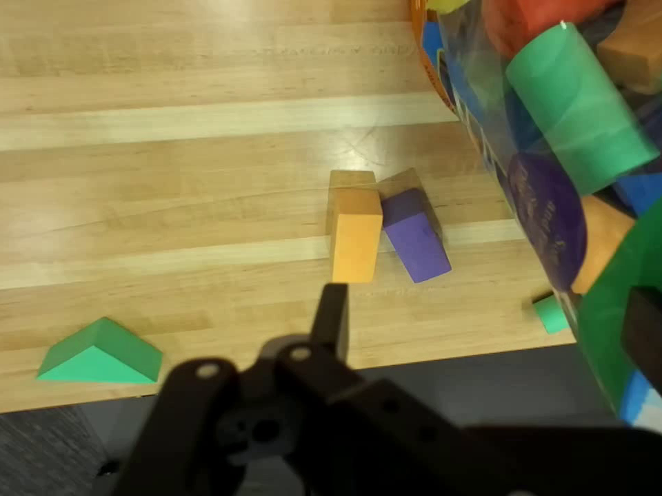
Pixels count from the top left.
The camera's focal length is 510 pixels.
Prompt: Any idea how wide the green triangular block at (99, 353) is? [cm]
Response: 6.1cm

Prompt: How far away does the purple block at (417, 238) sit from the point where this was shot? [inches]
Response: 17.1in

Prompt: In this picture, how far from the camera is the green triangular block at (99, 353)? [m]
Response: 0.458m

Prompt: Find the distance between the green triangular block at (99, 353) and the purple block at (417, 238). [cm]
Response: 30.6cm

